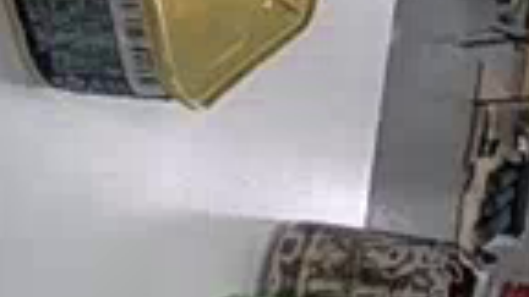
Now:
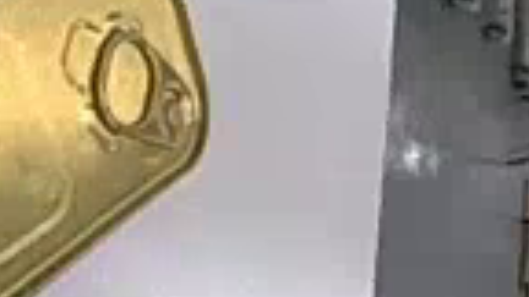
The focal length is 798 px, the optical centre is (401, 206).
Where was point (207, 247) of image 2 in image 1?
[276, 85]
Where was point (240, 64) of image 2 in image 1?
out of view
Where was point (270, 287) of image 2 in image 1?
[311, 123]
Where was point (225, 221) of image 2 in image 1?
[288, 67]
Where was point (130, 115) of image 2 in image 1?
out of view
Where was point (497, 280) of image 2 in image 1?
[444, 158]
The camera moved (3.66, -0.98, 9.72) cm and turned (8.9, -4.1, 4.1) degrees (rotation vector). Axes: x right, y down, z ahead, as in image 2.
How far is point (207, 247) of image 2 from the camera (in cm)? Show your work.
In image 1: (276, 85)
Lens distortion: small
Corrected for the turn = (276, 85) rotated by (-8.9, 4.1, -4.1) degrees = (331, 217)
Disparity in x = 331 - 207 = 124 px
Pixels from centre = 331 - 401 = -70 px
Depth = (focal length · move right - pixels from centre · move ahead) / disparity = (798 · 3.66 - (-70) · 9.72) / 124 = (2920.68 - (-680.4)) / 124 = 3601.08 / 124 = 29.0 cm
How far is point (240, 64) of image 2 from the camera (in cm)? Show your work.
In image 1: out of view, so can't triangulate
Depth by eye ≈ 31.2 cm
